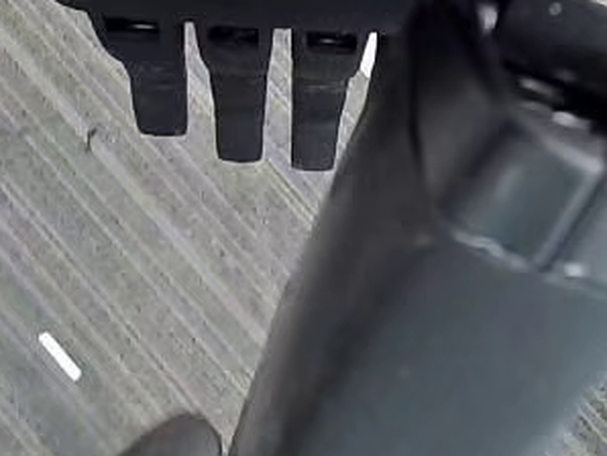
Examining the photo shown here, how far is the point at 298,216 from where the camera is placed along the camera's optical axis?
0.645 meters

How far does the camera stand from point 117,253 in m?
0.616

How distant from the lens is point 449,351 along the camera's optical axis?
62 millimetres

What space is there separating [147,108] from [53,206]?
1.674 ft

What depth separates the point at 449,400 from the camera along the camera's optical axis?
0.066 m

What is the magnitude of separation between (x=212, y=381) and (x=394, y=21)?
56.4 centimetres

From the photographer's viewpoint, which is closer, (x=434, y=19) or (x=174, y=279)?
(x=434, y=19)

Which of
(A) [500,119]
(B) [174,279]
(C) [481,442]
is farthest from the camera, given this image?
(B) [174,279]

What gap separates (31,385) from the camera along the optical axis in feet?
1.916

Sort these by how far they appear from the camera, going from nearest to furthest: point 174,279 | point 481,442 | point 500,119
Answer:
point 500,119 → point 481,442 → point 174,279

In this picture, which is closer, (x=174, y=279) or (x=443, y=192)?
(x=443, y=192)

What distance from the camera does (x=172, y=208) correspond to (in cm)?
63.1

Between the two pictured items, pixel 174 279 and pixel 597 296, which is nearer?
pixel 597 296

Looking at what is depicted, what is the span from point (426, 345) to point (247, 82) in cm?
8.9

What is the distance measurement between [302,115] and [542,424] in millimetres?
86

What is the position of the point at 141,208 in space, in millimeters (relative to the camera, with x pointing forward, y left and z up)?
(627, 161, 21)

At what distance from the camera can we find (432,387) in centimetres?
6.5

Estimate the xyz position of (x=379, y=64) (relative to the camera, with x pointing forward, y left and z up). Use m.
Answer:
(0.064, -0.008, 0.017)

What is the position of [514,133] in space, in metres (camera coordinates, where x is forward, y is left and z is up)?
(0.049, -0.017, 0.008)

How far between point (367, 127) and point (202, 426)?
57.4 centimetres

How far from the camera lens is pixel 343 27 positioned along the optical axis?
81 mm

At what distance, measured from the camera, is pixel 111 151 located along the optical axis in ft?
2.077

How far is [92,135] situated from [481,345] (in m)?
0.627
